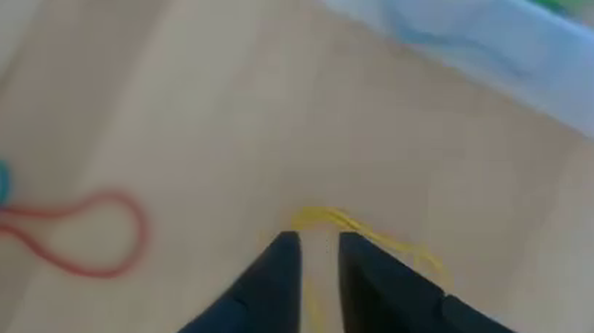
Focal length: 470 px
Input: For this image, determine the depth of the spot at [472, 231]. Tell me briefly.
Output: Roughly 8.3 inches.
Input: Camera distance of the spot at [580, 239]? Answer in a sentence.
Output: The depth is 8.5 inches.
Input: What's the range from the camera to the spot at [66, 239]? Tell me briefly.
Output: About 7.6 inches.
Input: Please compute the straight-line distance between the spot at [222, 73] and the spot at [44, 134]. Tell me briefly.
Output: Roughly 3.2 inches in a straight line.
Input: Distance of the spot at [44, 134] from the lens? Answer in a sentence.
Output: The spot at [44, 134] sits about 7.6 inches away.
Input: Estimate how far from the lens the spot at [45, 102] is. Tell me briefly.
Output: Roughly 7.6 inches.
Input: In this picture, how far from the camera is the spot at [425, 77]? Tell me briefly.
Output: Maybe 8.3 inches.
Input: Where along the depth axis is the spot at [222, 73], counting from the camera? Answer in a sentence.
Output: The spot at [222, 73] sits about 7.9 inches away.
